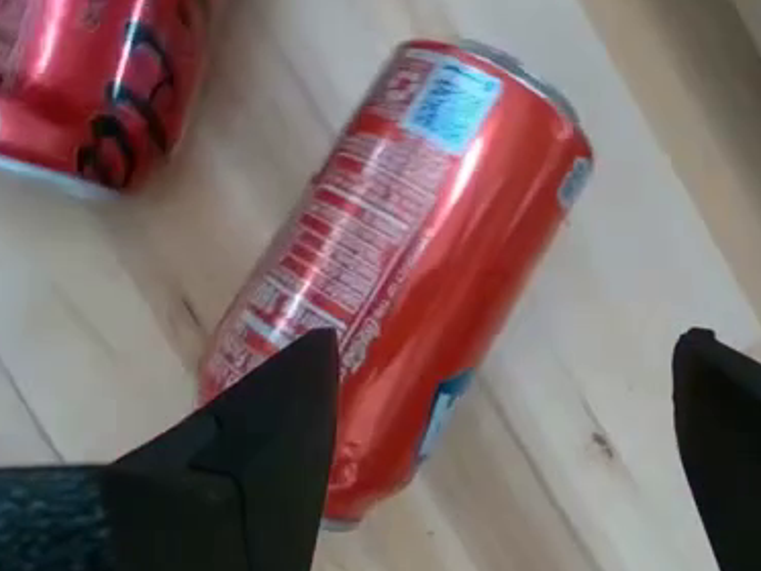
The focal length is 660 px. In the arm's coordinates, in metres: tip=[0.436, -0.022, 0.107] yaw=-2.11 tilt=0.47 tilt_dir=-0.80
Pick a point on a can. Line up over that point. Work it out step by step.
Can: at (409, 245)
Spot straight below the gripper: (470, 346)
Gap right in the picture ≈ -0.015 m
Gap up in the picture ≈ 0.023 m
Picture right, in the arm's axes = (cos(yaw), sin(yaw)) = (cos(-2.11), sin(-2.11)) = (-0.513, -0.858)
Picture up, in the arm's axes = (-sin(yaw), cos(yaw)) = (0.858, -0.513)
Move = gap right × picture right + gap up × picture up = -0.015 × (-0.513, -0.858) + 0.023 × (0.858, -0.513) = (0.027, 0.001) m
New position = tip + move = (0.436, -0.022) + (0.027, 0.001) = (0.463, -0.021) m
Length of the move = √(0.027² + 0.001²) = 0.027 m
Lined up before moving (within 0.02 m)? 0.027 ≥ 0.02, so no
